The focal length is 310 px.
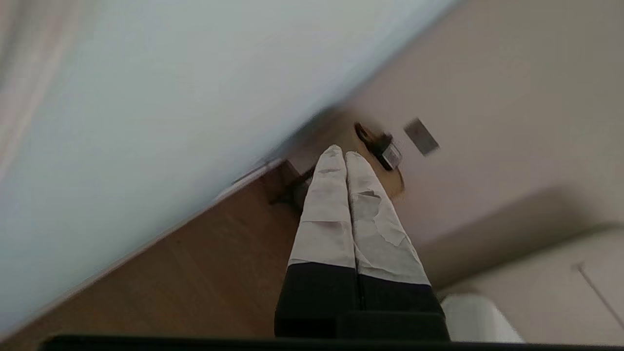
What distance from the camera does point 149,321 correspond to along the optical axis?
1.025 m

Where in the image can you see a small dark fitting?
(377,141)

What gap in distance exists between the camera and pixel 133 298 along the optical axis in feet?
3.373

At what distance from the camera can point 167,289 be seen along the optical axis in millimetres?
1119

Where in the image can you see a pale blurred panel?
[146,122]

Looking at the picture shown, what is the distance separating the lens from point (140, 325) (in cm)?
100.4

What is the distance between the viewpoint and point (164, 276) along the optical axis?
1133 millimetres

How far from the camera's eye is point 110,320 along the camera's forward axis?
954 mm

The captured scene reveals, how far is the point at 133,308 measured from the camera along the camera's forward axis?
39.90 inches

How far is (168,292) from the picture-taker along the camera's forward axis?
1.119 m
